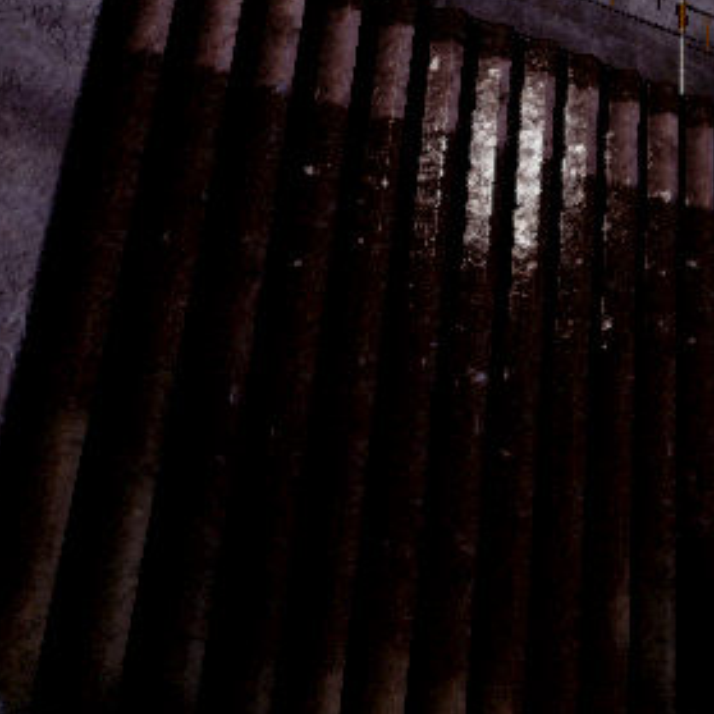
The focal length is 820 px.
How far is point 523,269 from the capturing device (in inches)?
279

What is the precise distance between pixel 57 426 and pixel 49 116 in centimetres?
455

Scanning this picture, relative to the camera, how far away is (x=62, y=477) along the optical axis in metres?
5.59

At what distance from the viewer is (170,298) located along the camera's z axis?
590cm

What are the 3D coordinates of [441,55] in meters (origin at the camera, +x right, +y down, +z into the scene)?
(0.76, -2.71, 6.91)

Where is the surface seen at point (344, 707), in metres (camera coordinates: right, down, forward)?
(-0.06, 2.35, 6.28)

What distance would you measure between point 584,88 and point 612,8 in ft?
4.38

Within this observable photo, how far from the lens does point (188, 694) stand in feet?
19.1

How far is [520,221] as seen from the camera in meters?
7.16

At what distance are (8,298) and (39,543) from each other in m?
4.57

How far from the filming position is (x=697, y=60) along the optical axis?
29.4 feet

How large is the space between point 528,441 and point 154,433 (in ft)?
9.83

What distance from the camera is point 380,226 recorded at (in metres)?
6.53

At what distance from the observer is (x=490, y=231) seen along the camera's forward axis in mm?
6906

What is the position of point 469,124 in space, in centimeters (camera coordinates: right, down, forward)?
(102, -212, 706)

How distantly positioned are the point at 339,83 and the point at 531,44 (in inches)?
84.4

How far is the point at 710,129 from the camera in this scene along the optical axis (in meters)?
7.98
